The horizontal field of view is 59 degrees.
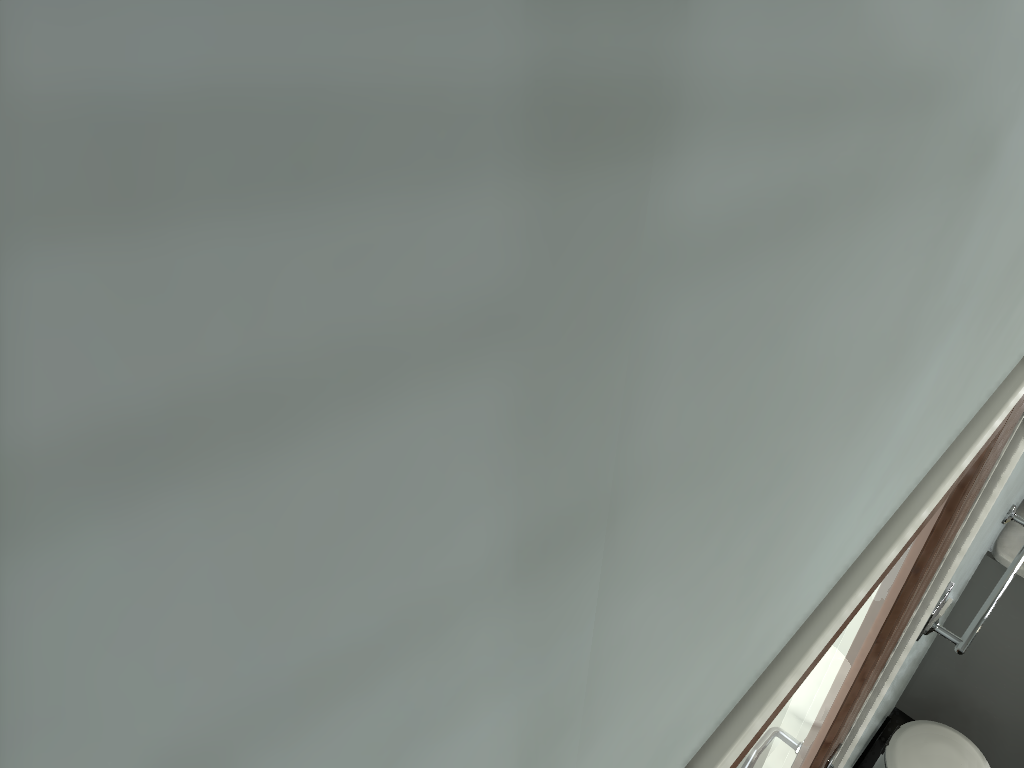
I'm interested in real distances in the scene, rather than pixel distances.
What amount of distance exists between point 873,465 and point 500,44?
0.409 meters

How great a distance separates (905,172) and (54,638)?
25.4cm

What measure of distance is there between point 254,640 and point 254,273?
0.064 metres

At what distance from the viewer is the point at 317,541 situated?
0.141 meters

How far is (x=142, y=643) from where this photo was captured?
12.3 centimetres

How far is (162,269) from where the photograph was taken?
0.097 m

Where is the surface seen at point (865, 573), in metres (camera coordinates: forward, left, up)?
(0.583, -0.226, -0.121)

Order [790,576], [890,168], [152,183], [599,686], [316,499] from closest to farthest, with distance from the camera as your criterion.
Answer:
[152,183], [316,499], [890,168], [599,686], [790,576]

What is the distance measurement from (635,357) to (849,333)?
148 millimetres

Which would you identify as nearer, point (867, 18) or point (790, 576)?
point (867, 18)

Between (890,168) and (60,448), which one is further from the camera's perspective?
(890,168)

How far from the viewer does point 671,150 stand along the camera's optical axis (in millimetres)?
163

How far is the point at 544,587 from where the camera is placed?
0.718ft

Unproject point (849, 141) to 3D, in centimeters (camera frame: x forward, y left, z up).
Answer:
(22.6, -8.3, 6.0)

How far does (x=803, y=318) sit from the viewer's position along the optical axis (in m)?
0.267

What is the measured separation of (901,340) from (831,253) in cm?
14.1

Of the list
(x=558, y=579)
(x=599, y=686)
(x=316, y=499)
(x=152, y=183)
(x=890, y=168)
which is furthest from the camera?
(x=599, y=686)

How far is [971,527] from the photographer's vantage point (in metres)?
1.172

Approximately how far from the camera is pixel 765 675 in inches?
20.86

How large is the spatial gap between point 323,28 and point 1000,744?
280.9cm

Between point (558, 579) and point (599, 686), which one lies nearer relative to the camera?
point (558, 579)

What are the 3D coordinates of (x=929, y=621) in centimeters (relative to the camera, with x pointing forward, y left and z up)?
(152.5, -69.8, -39.7)

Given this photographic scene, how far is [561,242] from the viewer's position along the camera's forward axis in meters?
0.151
